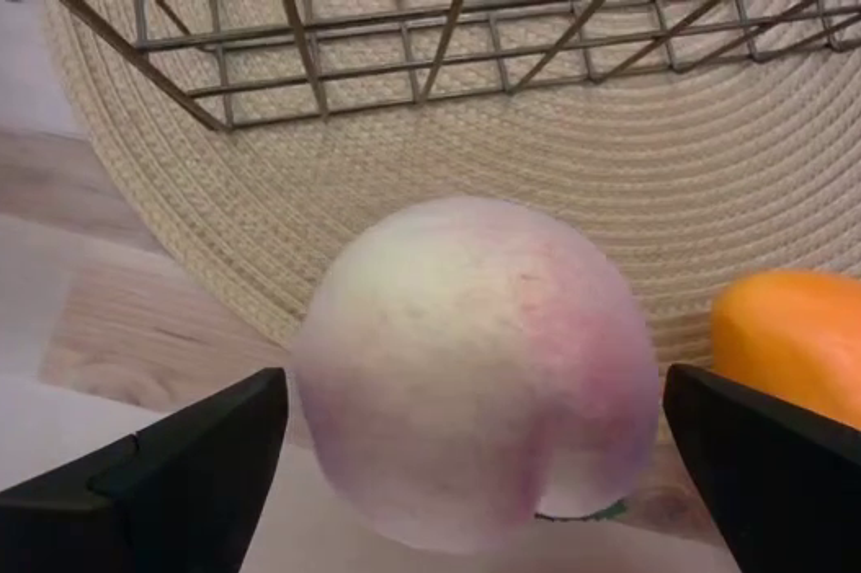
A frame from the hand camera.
Q: Verify: width of the pink peach > 100 mm?
A: no
Q: Distance of the pink peach from the lens? Reply in plain English.
A: The pink peach has a depth from the camera of 96 mm.
Q: So how far away from us is the orange mango in this picture? Reply in plain English.
A: The orange mango sits 114 mm from the camera.
